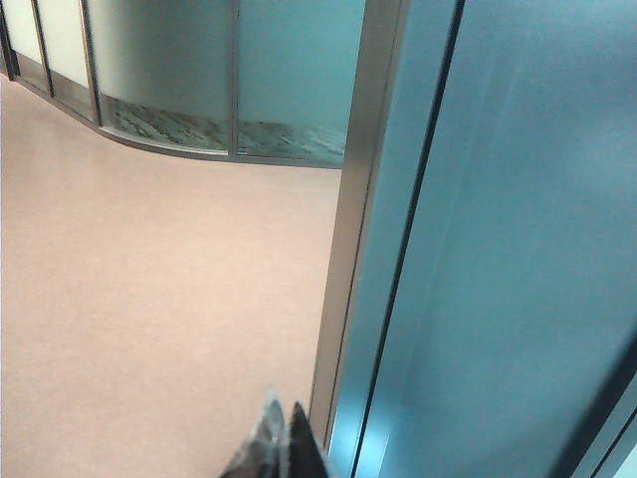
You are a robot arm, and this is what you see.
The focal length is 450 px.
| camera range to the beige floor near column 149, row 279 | 1.333 metres |
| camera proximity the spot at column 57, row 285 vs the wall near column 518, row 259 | the wall near column 518, row 259 |
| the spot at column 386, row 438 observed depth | 0.369 metres |
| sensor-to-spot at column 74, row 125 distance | 2.312 metres |
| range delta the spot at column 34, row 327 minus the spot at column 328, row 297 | 0.750 metres |
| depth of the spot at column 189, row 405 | 0.985 metres |
